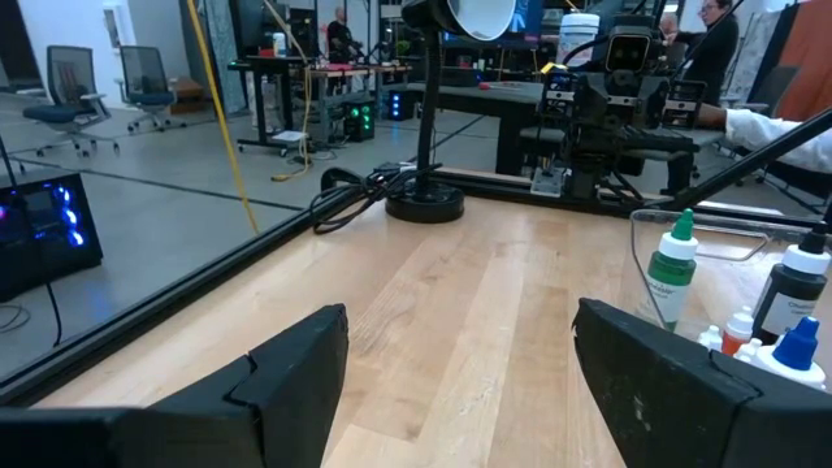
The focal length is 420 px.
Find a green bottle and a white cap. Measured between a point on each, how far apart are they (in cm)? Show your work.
Green bottle: pixel (671, 268), depth: about 35.6 cm
White cap: pixel (737, 326), depth: about 33.2 cm
Difference in the image plane: about 6.0 cm
Depth difference = 35.6 - 33.2 = 2.4 cm
Straight-line distance = sqrt(difference in the image plane^2 + depth difference^2) = sqrt(6.0^2 + 2.4^2) = 6.5 cm
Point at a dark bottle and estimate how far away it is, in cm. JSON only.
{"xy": [796, 284], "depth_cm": 34.0}
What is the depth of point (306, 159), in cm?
407.1
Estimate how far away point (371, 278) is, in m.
0.480
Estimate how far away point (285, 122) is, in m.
4.362
